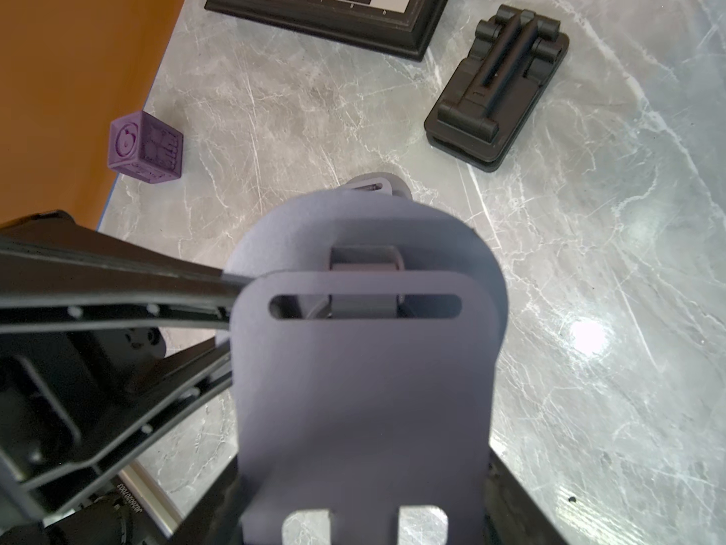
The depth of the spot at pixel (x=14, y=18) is thirty-nine centimetres.
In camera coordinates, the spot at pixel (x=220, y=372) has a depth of ten centimetres.
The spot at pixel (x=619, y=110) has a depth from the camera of twenty-five centimetres.
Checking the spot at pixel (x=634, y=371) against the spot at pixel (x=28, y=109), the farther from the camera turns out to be the spot at pixel (x=28, y=109).
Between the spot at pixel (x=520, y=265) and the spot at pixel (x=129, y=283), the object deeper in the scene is the spot at pixel (x=520, y=265).
